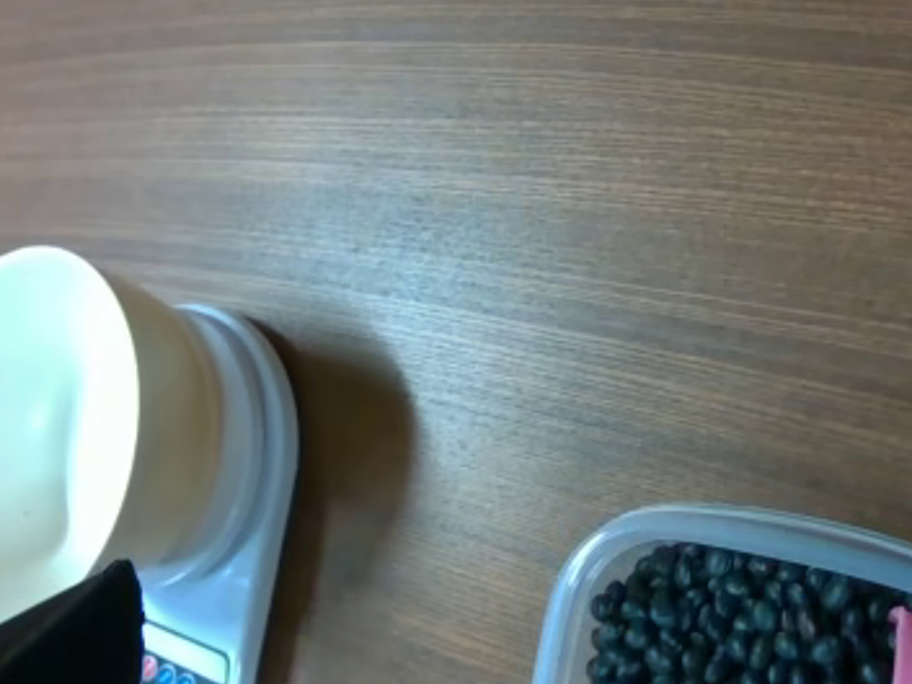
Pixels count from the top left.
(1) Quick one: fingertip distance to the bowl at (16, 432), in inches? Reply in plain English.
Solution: Straight-line range from the fingertips to the bowl at (16, 432): 16.8 inches.
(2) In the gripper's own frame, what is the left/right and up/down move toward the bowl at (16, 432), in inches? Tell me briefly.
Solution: You'd move 10.8 inches to the left and 6.3 inches down.
